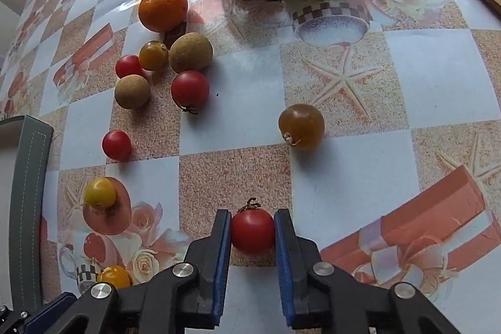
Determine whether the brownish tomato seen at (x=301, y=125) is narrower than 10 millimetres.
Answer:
No
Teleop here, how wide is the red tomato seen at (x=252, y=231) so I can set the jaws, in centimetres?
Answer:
2 centimetres
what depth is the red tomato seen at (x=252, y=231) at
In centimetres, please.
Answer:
11 centimetres
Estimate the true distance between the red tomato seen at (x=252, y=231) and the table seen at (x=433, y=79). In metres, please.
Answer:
0.13 metres
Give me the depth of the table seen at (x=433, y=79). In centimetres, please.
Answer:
12 centimetres
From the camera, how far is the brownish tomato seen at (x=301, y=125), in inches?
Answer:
5 inches
